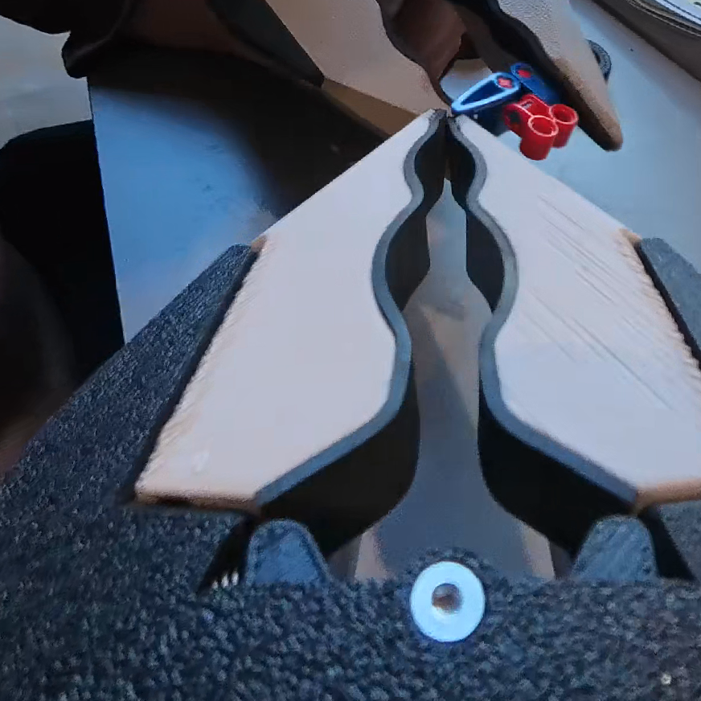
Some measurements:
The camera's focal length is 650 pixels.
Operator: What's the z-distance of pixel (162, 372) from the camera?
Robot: Estimated at 8 cm.
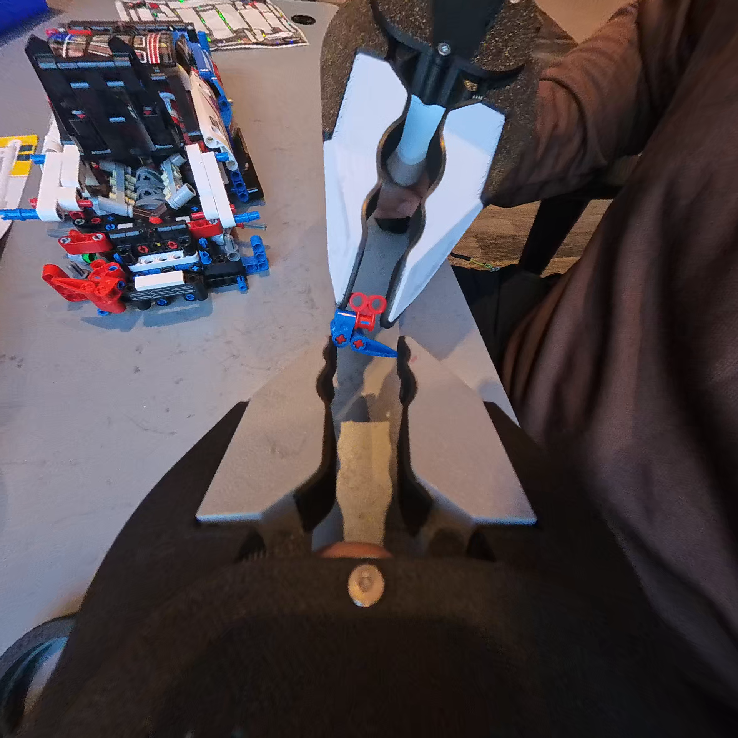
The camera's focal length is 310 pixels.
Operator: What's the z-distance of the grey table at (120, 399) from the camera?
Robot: Estimated at 17 cm.
